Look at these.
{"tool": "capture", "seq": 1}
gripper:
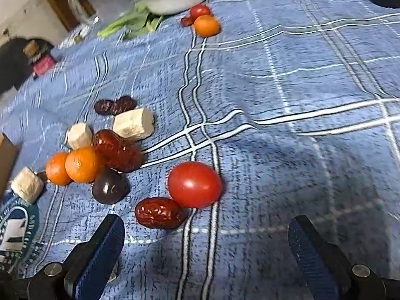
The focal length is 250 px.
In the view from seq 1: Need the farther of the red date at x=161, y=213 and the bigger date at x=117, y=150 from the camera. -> The bigger date is deeper.
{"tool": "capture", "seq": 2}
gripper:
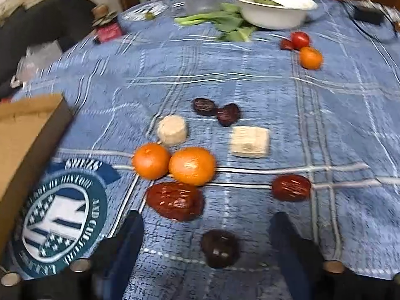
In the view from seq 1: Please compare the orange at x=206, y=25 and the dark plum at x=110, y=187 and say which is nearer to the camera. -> It looks like the dark plum is nearer.
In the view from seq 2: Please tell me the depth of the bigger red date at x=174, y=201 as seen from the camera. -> Approximately 177 millimetres.
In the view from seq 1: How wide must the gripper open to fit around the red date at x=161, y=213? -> Maybe 20 millimetres.
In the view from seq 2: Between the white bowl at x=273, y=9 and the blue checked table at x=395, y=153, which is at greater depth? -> The more distant is the white bowl.
